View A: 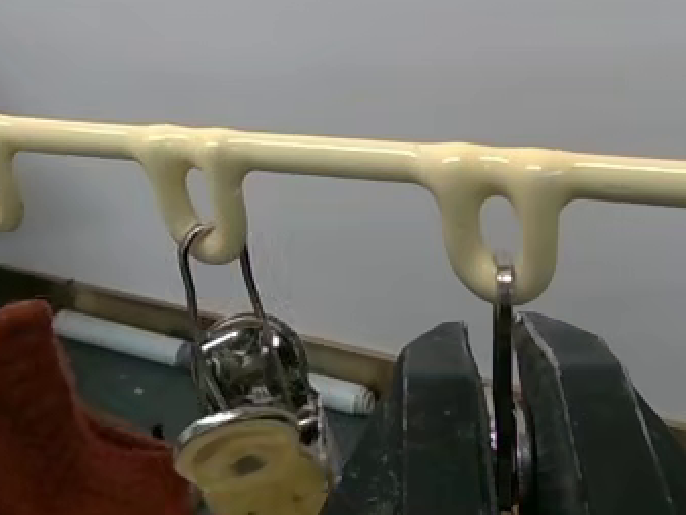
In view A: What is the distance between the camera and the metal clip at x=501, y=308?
roughly 10.3 centimetres
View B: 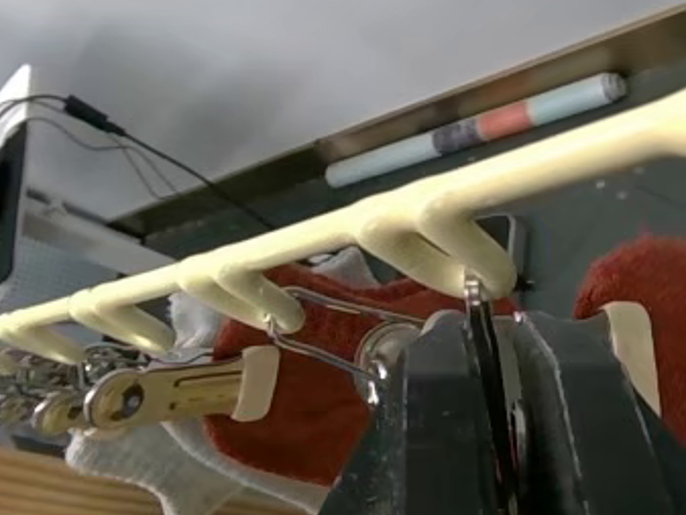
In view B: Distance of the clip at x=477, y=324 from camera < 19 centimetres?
yep
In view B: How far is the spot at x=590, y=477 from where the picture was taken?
roughly 6.4 centimetres
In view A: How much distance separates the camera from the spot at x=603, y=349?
roughly 8.4 centimetres
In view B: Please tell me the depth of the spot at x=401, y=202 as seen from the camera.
roughly 9.7 centimetres
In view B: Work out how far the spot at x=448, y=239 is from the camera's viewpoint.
roughly 9.5 centimetres
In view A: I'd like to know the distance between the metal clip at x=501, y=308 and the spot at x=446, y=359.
roughly 2.1 centimetres
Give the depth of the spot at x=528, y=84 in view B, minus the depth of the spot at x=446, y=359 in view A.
113.4 centimetres
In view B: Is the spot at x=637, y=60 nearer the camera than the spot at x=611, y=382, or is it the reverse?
the spot at x=611, y=382
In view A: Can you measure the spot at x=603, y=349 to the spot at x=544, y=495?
roughly 1.9 centimetres
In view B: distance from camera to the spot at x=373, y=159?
roughly 140.7 centimetres
